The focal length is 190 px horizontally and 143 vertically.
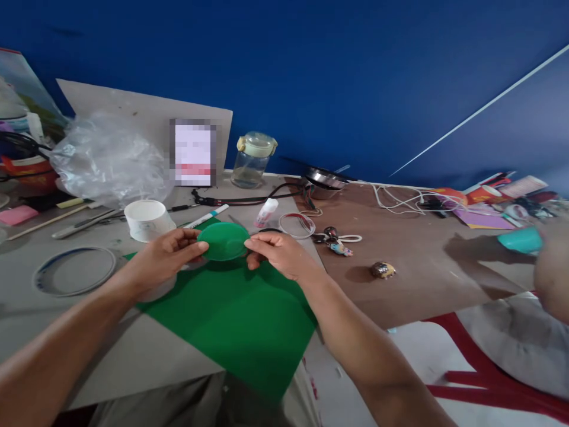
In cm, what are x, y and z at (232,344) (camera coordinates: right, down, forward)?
(-6.8, 22.5, 23.8)

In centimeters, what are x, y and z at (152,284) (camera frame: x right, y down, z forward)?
(-14.6, 10.5, 19.5)

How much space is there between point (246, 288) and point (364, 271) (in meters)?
0.250

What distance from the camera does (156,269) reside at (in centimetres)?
19.5

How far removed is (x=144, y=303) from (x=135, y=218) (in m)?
0.154

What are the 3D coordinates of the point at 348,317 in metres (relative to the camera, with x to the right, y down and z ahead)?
(0.082, 0.182, 0.256)

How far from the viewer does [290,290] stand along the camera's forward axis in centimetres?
32.1

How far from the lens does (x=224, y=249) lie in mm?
262

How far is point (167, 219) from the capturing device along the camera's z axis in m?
0.284

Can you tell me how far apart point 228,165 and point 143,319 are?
443mm

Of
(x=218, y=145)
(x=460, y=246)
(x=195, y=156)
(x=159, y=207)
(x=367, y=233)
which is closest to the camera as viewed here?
(x=159, y=207)

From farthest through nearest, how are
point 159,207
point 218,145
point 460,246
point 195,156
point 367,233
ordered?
point 195,156, point 460,246, point 367,233, point 218,145, point 159,207

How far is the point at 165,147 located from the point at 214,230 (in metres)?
0.248

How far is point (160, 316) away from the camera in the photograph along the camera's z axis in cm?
23.1

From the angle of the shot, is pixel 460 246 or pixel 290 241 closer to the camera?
pixel 290 241

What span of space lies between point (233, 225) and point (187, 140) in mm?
663

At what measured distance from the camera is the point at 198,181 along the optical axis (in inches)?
16.30

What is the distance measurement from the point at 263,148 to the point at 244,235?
0.801ft

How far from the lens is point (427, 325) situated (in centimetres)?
117.7

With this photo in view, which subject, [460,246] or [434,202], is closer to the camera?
[460,246]

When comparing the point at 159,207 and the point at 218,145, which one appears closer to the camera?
the point at 159,207

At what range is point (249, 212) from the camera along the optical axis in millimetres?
417

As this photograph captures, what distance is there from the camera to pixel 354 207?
1.836ft
